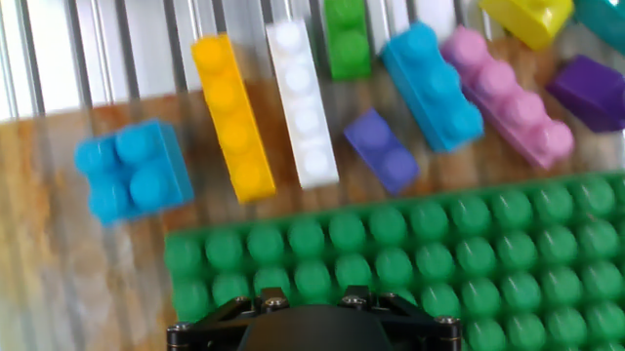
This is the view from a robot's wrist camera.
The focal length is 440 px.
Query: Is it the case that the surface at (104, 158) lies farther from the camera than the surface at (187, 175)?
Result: no
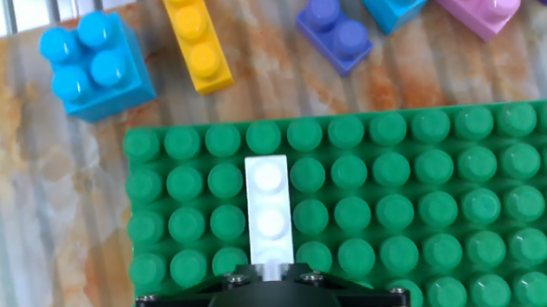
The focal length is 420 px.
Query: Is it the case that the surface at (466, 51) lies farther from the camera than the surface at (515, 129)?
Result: yes
